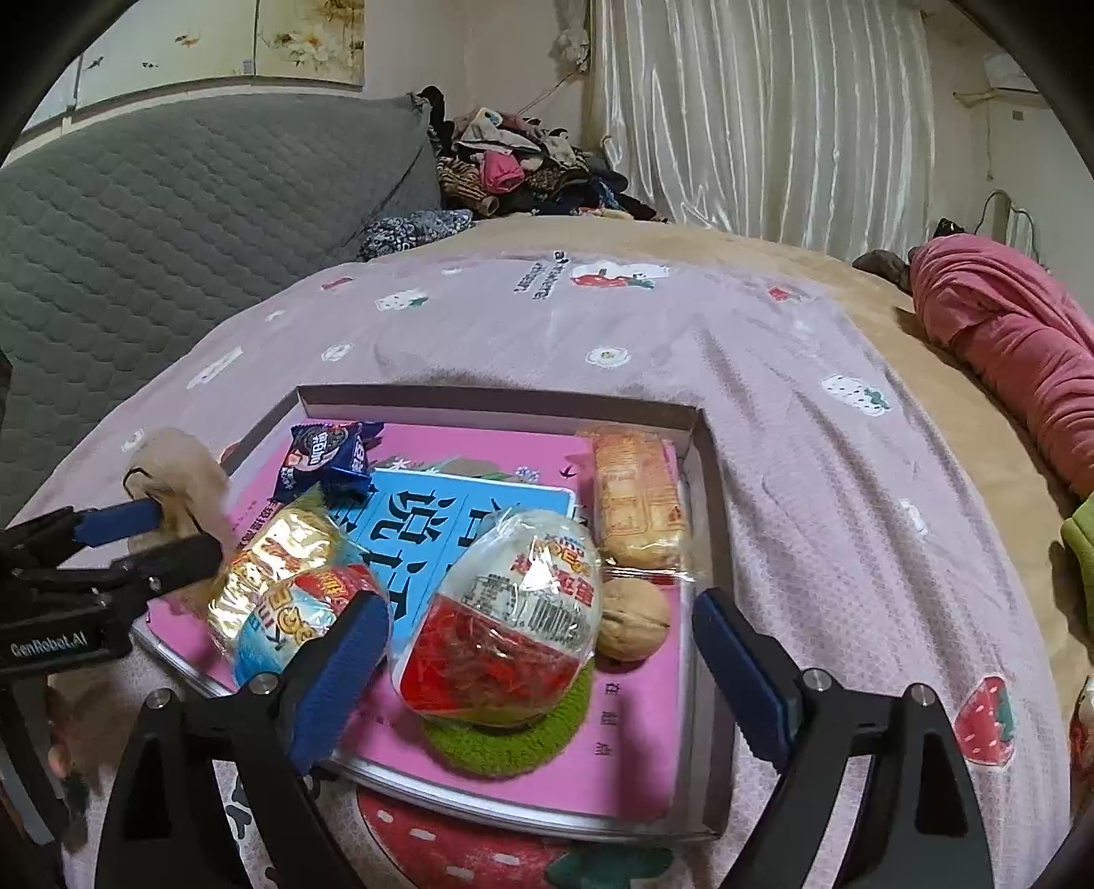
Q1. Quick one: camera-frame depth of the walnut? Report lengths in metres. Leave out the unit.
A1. 0.145

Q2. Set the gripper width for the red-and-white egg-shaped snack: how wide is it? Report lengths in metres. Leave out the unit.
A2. 0.049

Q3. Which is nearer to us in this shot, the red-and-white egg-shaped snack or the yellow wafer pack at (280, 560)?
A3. red-and-white egg-shaped snack

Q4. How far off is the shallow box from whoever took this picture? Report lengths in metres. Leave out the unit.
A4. 0.213

